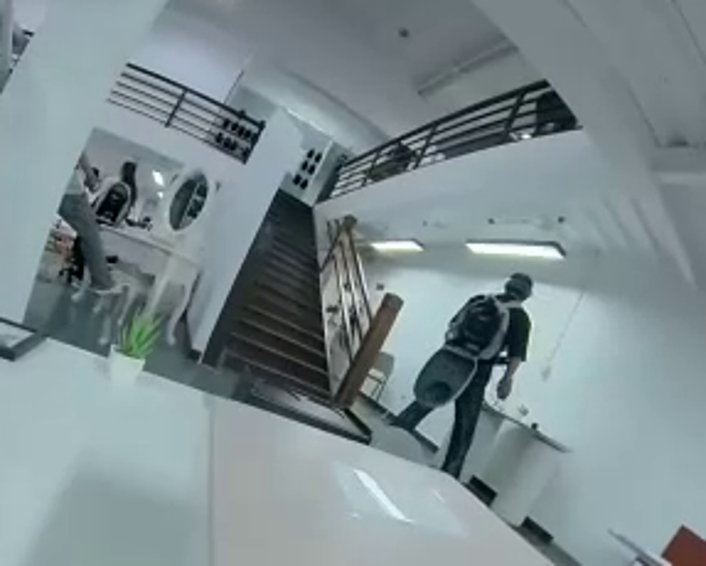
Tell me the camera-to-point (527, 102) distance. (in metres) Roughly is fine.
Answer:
approximately 3.7 m
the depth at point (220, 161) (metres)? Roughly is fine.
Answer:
approximately 6.2 m
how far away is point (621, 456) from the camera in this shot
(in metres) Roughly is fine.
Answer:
approximately 2.4 m
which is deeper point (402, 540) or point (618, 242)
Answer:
point (618, 242)
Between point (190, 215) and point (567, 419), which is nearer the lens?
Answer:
point (567, 419)
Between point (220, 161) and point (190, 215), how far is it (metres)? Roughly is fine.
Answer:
approximately 2.9 m
